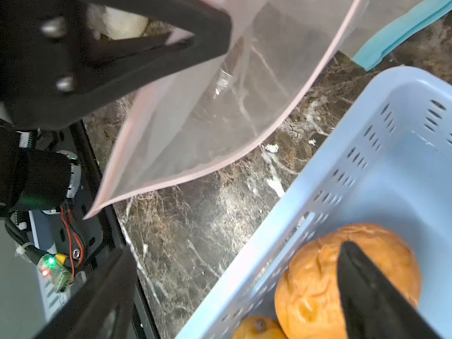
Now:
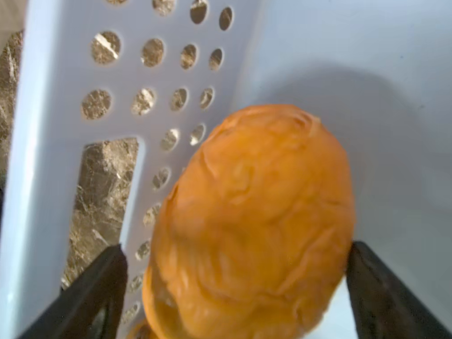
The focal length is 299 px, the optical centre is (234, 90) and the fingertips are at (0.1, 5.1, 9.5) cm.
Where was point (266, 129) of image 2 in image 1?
[392, 246]
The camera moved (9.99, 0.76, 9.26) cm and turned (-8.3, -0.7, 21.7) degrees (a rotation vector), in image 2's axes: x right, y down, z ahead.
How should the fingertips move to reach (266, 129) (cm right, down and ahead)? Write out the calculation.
In image 1: (392, 246)
Lens distortion: small
Without the rotation = (392, 246) rotated by (8.3, 0.7, -21.7) degrees = (426, 131)
Shift in x = 426 - 266 = 160 px
Pixels from centre = 426 - 234 = 192 px
Depth = (focal length * move right - pixels from centre * move ahead) / shift = (299 * 9.99 - 192 * 9.26) / 160 = (2987.01 - 1777.92) / 160 = 1209.09 / 160 = 7.6 cm
Right of the camera = (x - centre x) * depth / focal length = (266 - 234) * 7.6 / 299 = 0.8 cm
Down from the camera = (y - centre y) * depth / focal length = (129 - 90) * 7.6 / 299 = 1.0 cm
From the fingertips = (right, down, depth) - fingertips = (0.8, 1.0, 7.6) - (0.1, 5.1, 9.5) = (0.7, -4.1, -1.9) cm
Would closing now pinch that exact spot? no
